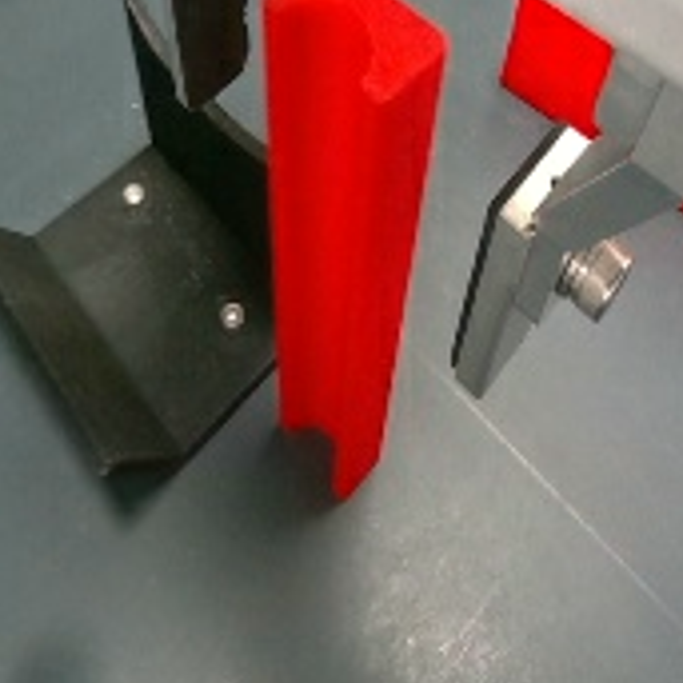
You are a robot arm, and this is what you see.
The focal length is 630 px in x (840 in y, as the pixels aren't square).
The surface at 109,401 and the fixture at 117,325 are 4.1 cm apart.
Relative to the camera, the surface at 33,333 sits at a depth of 23.2 cm.
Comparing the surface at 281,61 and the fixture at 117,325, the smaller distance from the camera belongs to the surface at 281,61.
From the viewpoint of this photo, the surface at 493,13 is 38.9 cm away.
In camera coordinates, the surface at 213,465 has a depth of 25.1 cm.
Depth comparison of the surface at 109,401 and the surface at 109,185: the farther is the surface at 109,185.
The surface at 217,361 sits 26.4 cm from the camera.
